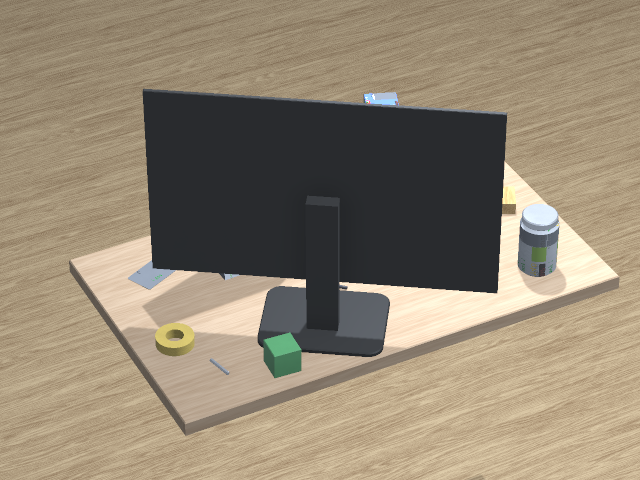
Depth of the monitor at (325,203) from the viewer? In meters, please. 4.05 meters
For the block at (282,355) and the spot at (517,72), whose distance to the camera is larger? the spot at (517,72)
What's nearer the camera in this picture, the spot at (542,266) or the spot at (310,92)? the spot at (542,266)
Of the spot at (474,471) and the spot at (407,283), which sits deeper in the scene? the spot at (474,471)
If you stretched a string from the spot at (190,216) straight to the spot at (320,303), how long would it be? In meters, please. 0.27 meters
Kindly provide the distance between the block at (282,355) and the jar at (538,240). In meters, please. 0.53 meters
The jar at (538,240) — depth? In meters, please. 4.29 meters
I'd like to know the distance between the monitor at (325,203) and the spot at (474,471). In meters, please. 1.33 meters
